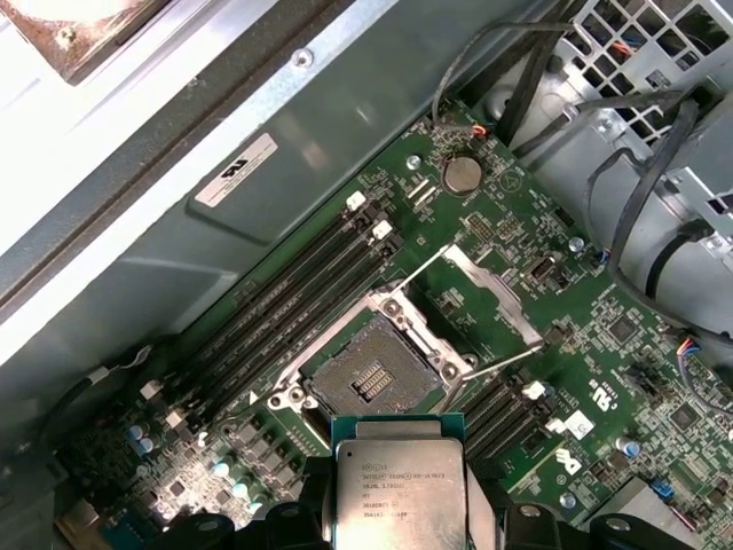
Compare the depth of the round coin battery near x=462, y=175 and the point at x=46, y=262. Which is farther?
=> round coin battery near x=462, y=175
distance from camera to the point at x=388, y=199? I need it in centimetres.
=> 25.3
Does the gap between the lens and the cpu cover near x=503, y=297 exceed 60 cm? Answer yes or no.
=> no
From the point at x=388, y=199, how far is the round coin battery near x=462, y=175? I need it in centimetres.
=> 4.2
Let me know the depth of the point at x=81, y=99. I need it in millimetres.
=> 276
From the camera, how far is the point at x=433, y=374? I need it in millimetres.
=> 246
